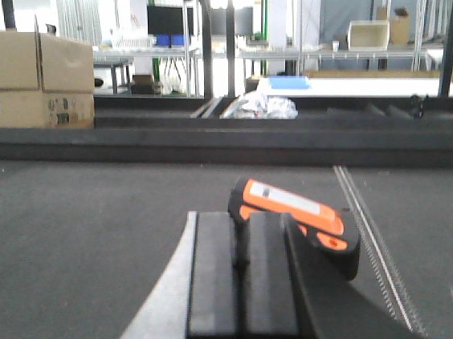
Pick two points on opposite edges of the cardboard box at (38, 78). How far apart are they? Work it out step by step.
Actual size ≈ 21.7 cm
Endpoints: (38, 34), (38, 127)
Apparent size = 127 - 34 = 93 px
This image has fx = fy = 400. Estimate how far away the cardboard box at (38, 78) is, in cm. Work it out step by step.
Distance = focal length · actual size / apparent size = 400 · 21.7 / 93 = 93.3 cm
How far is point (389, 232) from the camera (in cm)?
60.5
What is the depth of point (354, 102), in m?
1.863
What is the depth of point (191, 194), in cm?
75.0
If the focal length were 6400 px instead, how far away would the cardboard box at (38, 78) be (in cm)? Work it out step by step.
Distance = focal length · actual size / apparent size = 6400 · 21.7 / 93 = 1493.3 cm
